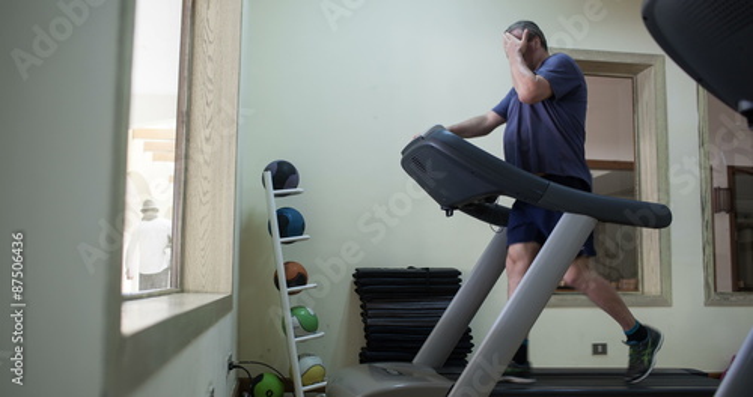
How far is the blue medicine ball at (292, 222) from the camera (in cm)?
348.2
